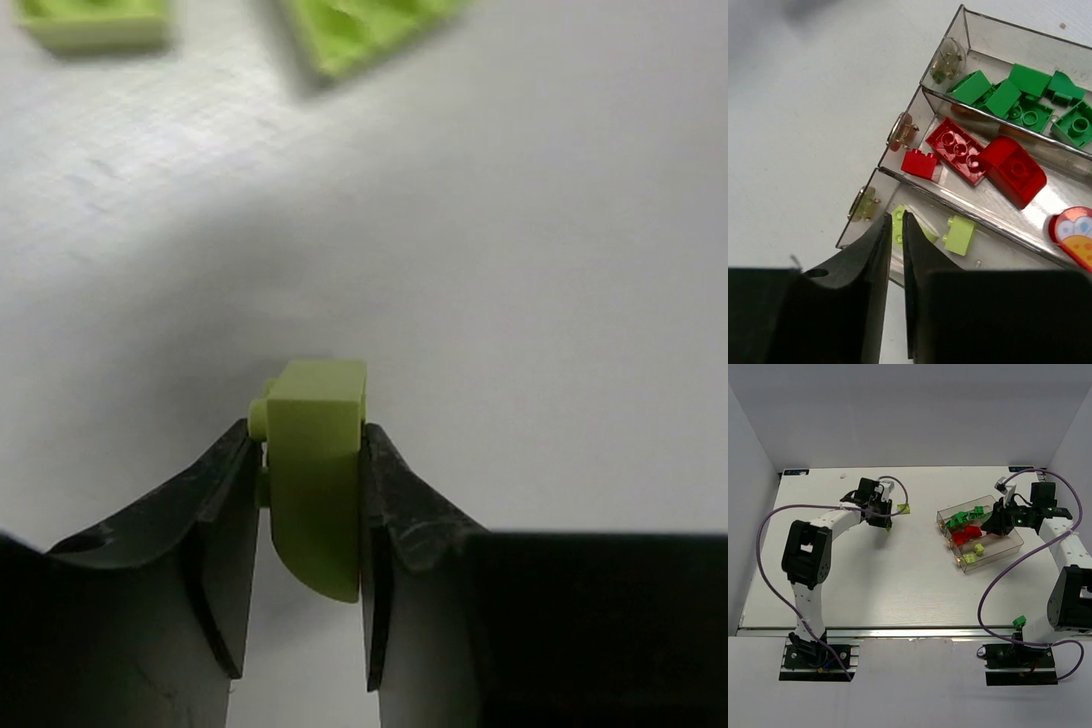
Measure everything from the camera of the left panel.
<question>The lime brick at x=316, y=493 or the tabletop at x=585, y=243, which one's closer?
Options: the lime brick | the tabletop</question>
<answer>the lime brick</answer>
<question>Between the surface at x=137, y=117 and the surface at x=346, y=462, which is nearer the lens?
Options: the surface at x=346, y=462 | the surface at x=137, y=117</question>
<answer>the surface at x=346, y=462</answer>
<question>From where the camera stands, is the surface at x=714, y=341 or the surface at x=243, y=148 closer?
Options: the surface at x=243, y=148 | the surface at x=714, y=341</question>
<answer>the surface at x=243, y=148</answer>
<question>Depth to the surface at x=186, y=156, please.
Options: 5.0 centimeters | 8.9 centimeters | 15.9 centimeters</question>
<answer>15.9 centimeters</answer>
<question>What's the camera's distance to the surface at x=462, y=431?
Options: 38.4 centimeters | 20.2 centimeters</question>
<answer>20.2 centimeters</answer>
